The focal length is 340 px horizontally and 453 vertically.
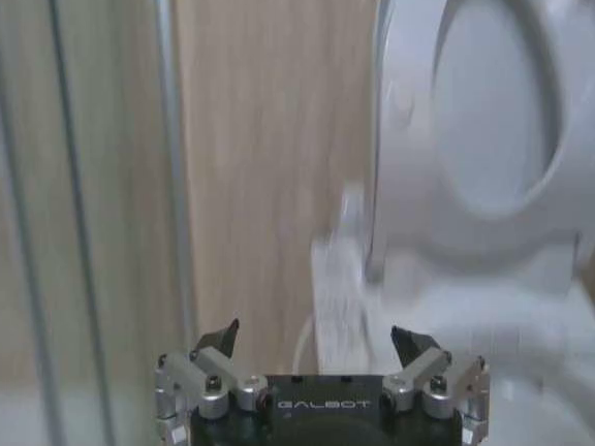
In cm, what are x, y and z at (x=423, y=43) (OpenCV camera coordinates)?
(19.4, -20.9, 52.3)

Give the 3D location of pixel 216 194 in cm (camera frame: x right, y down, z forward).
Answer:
(-21.4, -5.6, 88.2)

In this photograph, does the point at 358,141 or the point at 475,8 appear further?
the point at 358,141

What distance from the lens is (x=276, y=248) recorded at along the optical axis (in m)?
0.89

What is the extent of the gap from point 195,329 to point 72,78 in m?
0.57

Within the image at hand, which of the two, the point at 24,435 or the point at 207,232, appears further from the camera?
the point at 207,232

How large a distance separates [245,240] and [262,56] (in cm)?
35.1

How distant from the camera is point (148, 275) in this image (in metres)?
0.76

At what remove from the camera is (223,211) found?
2.904 feet

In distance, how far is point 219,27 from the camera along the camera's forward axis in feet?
2.70

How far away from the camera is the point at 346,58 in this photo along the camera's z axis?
2.744 ft

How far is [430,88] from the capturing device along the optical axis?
1.691ft

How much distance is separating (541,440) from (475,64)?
482 mm

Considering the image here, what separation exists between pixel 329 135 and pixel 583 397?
2.069ft

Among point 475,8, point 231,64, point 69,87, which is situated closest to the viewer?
point 69,87

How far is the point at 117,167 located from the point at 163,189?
190mm

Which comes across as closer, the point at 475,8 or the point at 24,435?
the point at 24,435

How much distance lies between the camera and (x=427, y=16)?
527 mm

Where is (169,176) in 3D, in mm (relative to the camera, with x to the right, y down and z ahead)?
(-311, -85, 818)

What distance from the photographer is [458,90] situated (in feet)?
1.89

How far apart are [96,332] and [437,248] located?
55.1 centimetres

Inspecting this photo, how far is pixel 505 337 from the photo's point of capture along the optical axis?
0.55 meters

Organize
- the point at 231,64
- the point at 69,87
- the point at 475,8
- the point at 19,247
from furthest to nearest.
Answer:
the point at 231,64 → the point at 475,8 → the point at 69,87 → the point at 19,247
